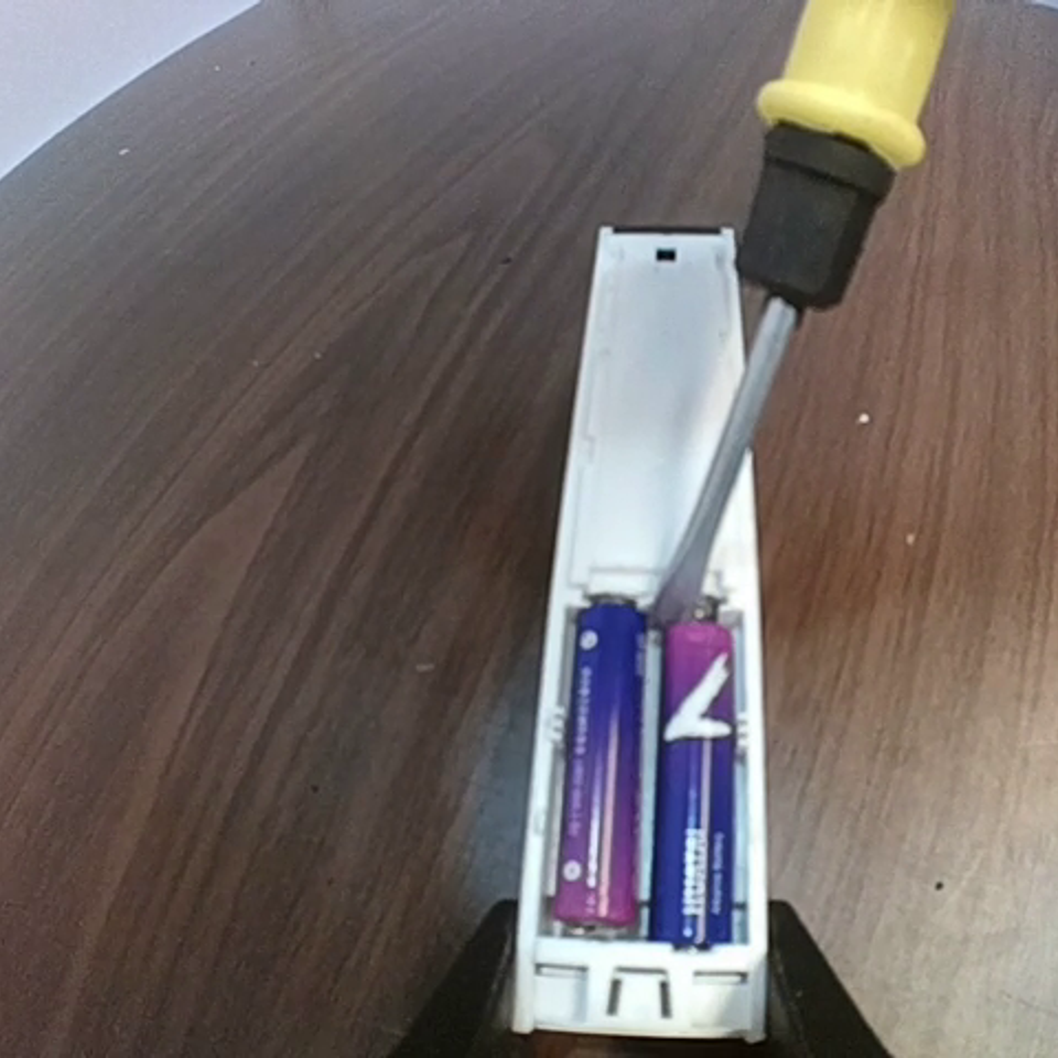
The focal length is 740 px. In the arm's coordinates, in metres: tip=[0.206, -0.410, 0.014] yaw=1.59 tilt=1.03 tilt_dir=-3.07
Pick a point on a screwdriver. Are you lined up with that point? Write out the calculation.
Screwdriver: at (840, 111)
Going straight down, the gripper lands at: (639, 936)
Error right in the image ≈ 0.025 m
Error up in the image ≈ 0.063 m
Image right, in the arm's axes = (cos(yaw), sin(yaw)) = (cos(1.59), sin(1.59)) = (-0.019, 1.000)
Image up, in the arm's axes = (-sin(yaw), cos(yaw)) = (-1.000, -0.019)
Move = error right × image right + error up × image up = 0.025 × (-0.019, 1.000) + 0.063 × (-1.000, -0.019) = (-0.063, 0.024) m
Target = tip + move = (0.206, -0.410) + (-0.063, 0.024) = (0.143, -0.386) m
Distance to move = √((-0.063)² + 0.024²) = 0.067 m
Lined up (within 0.02 m)? 0.067 ≥ 0.02, so no
